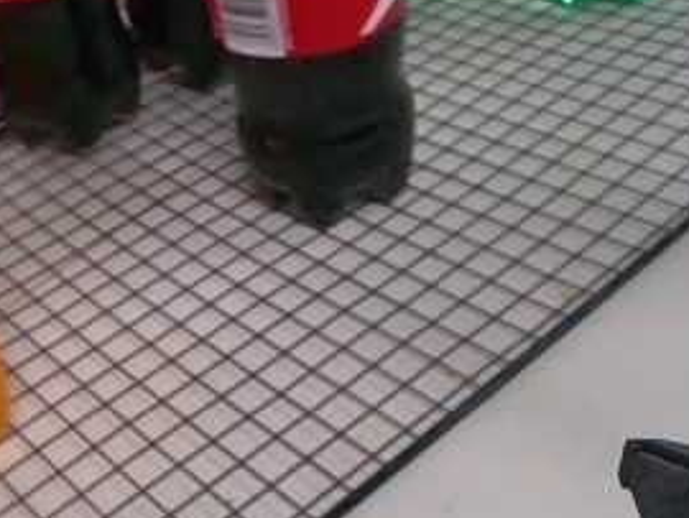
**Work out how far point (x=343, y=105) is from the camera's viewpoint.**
around 32.6 cm

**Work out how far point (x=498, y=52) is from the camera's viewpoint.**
around 43.5 cm

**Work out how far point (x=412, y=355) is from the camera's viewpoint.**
around 29.2 cm

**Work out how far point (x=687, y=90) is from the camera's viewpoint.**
around 39.7 cm

